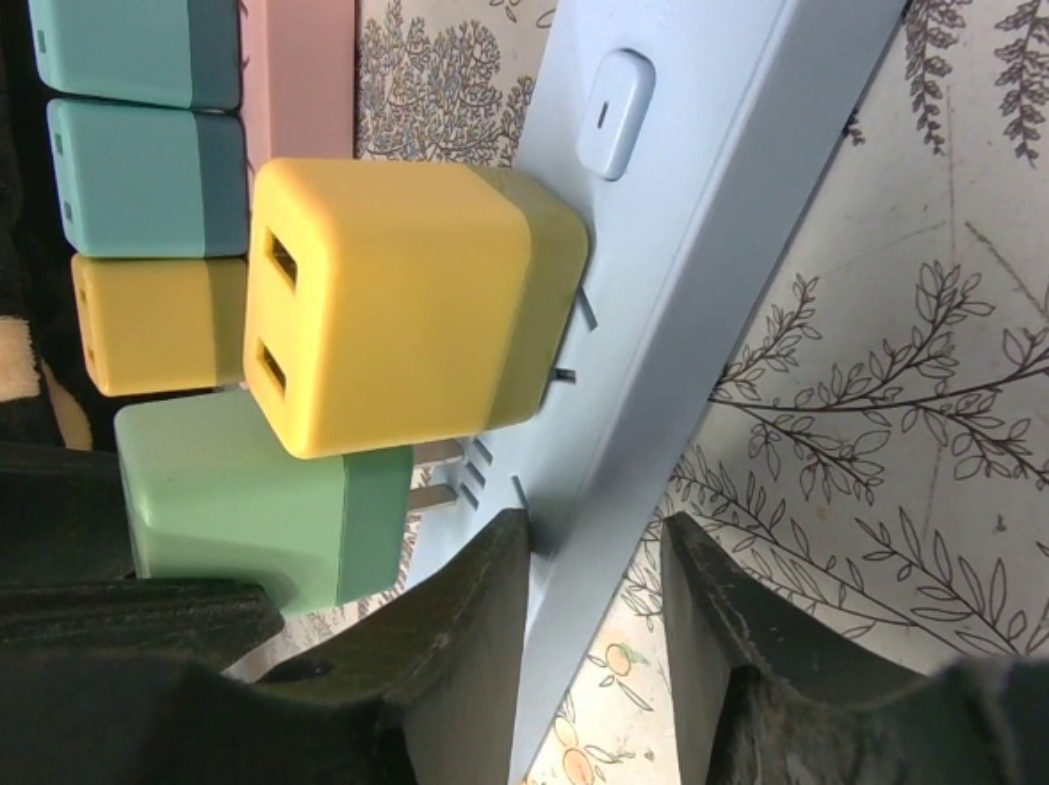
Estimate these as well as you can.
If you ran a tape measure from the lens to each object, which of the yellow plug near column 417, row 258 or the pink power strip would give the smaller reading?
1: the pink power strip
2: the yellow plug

2

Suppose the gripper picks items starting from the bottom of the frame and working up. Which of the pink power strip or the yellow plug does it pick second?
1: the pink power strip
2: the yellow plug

1

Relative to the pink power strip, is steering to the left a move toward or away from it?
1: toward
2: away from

1

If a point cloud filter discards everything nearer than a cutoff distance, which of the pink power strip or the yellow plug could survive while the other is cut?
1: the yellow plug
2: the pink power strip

2

